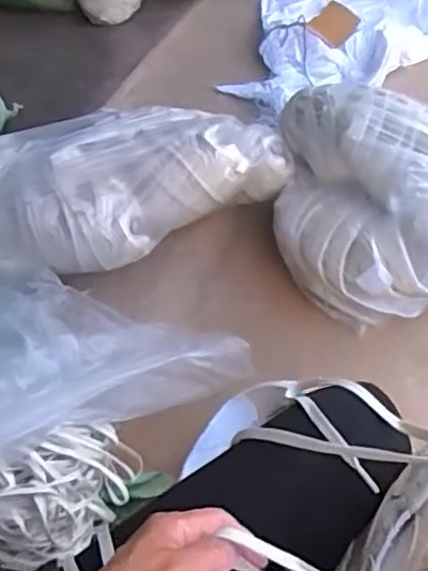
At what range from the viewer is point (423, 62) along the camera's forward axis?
55.95 inches

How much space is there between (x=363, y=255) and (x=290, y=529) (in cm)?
52.4

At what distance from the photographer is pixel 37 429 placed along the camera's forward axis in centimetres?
76.0

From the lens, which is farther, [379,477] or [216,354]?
[216,354]

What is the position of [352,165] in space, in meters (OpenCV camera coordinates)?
(0.203, -0.176, 0.895)

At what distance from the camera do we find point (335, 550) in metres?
0.417

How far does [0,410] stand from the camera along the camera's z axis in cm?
77.8

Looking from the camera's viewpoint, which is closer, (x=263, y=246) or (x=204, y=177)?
(x=204, y=177)

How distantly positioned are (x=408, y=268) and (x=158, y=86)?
0.866 meters

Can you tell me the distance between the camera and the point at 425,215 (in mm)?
825

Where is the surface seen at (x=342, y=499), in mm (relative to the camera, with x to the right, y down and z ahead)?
(86, 141, 418)

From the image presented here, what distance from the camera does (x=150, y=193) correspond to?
3.104 ft

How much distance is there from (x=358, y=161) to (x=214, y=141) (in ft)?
0.728

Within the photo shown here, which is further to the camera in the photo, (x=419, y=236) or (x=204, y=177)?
(x=204, y=177)

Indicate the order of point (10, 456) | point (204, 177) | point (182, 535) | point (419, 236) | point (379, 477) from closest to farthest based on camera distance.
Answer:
point (182, 535) < point (379, 477) < point (10, 456) < point (419, 236) < point (204, 177)

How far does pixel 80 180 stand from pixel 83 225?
0.080 metres

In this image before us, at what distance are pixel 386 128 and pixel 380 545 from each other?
2.222 feet

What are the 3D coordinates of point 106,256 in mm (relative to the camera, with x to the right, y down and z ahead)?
(-157, -43, 925)

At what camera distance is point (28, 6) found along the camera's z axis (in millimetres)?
1769

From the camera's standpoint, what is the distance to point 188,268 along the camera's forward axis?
106.7 centimetres

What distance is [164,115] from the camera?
110.7 cm

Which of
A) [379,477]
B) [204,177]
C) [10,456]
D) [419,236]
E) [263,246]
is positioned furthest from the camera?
[263,246]

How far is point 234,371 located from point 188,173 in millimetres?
302
